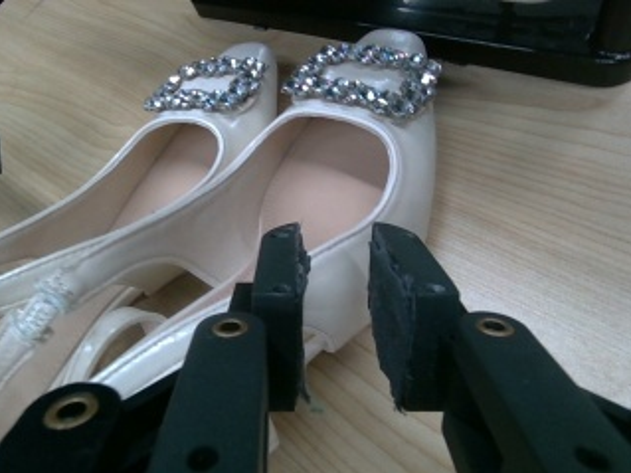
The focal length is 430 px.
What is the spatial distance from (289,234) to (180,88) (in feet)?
0.45

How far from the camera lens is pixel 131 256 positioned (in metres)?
0.16

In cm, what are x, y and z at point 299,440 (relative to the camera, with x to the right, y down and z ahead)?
(-0.6, 7.4, 15.5)

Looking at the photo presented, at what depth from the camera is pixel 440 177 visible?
0.604 ft

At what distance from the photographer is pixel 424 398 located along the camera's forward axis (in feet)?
0.26

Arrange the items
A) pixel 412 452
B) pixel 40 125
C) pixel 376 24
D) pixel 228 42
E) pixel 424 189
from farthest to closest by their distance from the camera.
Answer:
pixel 40 125
pixel 228 42
pixel 376 24
pixel 424 189
pixel 412 452

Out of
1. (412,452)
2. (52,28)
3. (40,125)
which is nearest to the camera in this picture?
(412,452)

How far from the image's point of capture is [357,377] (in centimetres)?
15.9

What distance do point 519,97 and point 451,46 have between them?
41 mm

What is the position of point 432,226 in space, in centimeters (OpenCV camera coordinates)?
(4.7, -0.4, 17.5)

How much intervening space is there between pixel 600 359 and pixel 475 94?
0.12 m

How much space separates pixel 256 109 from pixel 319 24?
8.8cm

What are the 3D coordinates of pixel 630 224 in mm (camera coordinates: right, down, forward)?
(109, -4, 152)

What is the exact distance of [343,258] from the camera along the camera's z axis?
0.404ft

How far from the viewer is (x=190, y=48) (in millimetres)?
288

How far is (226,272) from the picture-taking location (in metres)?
0.18

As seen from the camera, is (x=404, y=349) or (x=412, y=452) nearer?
(x=404, y=349)

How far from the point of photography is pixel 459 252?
16.7cm

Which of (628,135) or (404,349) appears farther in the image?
(628,135)

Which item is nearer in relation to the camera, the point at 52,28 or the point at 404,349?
the point at 404,349

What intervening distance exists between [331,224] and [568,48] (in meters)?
0.12

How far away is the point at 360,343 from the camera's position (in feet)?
0.54

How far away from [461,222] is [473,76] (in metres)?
0.08
